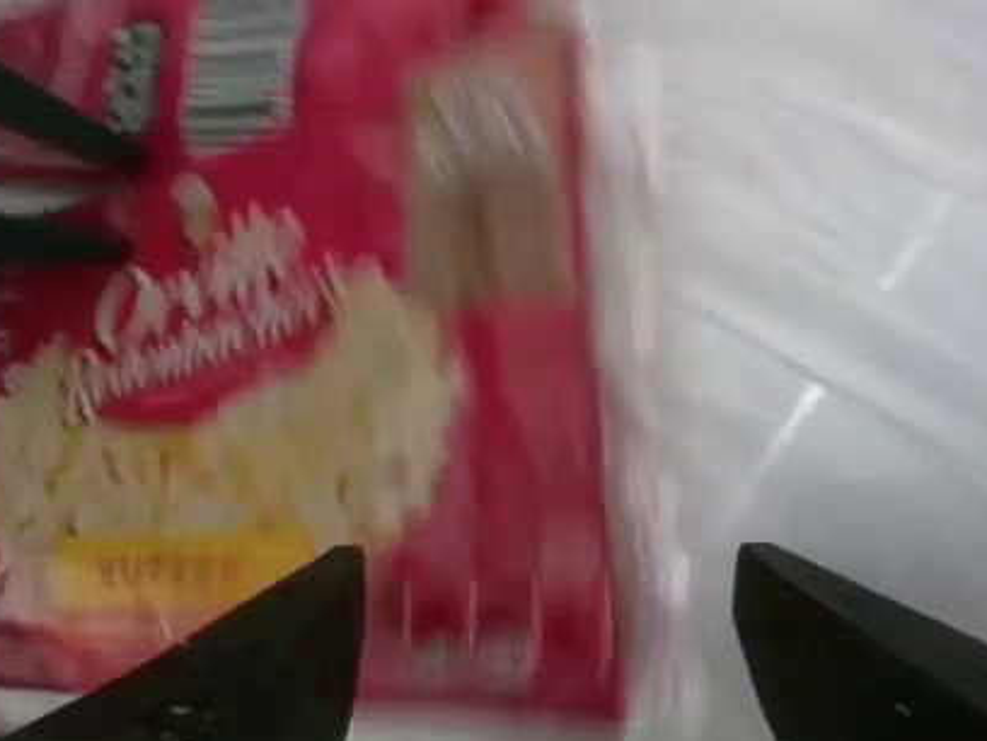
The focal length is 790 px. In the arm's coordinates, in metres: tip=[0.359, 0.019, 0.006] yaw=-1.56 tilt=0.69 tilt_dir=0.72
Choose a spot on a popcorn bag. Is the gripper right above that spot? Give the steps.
Popcorn bag: at (245, 400)
Spot straight below the gripper: (560, 573)
Gap right in the picture: about -0.057 m
Gap up in the picture: about 0.030 m
Picture right, in the arm's axes = (cos(yaw), sin(yaw)) = (cos(-1.56), sin(-1.56)) = (0.011, -1.000)
Picture up, in the arm's axes = (-sin(yaw), cos(yaw)) = (1.000, 0.011)
Move = gap right * picture right + gap up * picture up = -0.057 * (0.011, -1.000) + 0.030 * (1.000, 0.011) = (0.029, 0.057) m
Target = tip + move = (0.359, 0.019) + (0.029, 0.057) = (0.388, 0.076) m
Length of the move = sqrt(0.029^2 + 0.057^2) = 0.064 m
Lined up (within 0.02 m)? 0.064 >= 0.02, so no
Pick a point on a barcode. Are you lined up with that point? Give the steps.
Barcode: at (223, 98)
Spot straight below the gripper: (560, 573)
Gap right in the picture: about -0.066 m
Gap up in the picture: about 0.090 m
Picture right, in the arm's axes = (cos(yaw), sin(yaw)) = (cos(-1.56), sin(-1.56)) = (0.011, -1.000)
Picture up, in the arm's axes = (-sin(yaw), cos(yaw)) = (1.000, 0.011)
Move = gap right * picture right + gap up * picture up = -0.066 * (0.011, -1.000) + 0.090 * (1.000, 0.011) = (0.089, 0.067) m
Target = tip + move = (0.359, 0.019) + (0.089, 0.067) = (0.448, 0.086) m
Length of the move = sqrt(0.089^2 + 0.067^2) = 0.111 m
Lined up (within 0.02 m)? 0.111 >= 0.02, so no
